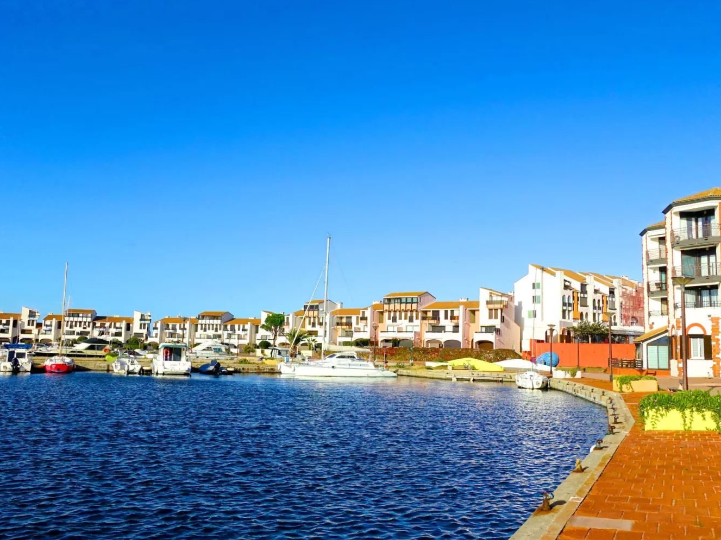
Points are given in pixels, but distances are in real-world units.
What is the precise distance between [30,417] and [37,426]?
422 cm

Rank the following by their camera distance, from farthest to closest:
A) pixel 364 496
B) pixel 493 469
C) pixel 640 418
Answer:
pixel 640 418
pixel 493 469
pixel 364 496

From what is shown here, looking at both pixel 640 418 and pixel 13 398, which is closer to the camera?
pixel 640 418

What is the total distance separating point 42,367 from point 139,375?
14178 mm

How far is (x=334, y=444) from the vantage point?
2410cm

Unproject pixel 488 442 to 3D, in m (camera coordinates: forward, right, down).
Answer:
(24.64, 5.35, 7.24)

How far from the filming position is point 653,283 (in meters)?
54.7

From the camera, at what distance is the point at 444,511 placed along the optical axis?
1439cm

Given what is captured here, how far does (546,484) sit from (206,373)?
6841 cm

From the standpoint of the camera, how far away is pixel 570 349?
2797 inches

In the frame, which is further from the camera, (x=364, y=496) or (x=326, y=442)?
(x=326, y=442)

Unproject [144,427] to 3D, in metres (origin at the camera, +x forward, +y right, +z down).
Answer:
(28.87, -10.56, 7.73)

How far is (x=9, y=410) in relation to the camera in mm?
34964

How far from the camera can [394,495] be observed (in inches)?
628

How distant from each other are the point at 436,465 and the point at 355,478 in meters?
3.34

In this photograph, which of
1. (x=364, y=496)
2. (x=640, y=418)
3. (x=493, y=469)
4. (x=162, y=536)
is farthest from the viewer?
(x=640, y=418)

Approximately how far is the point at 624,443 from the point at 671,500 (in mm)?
7137

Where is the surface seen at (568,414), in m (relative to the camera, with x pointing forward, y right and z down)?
(34.27, 12.13, 8.46)

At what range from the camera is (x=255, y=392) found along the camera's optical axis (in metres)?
53.4

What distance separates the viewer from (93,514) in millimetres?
14157

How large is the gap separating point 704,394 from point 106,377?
222 ft

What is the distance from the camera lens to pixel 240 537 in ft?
41.7

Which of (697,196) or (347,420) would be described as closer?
(347,420)
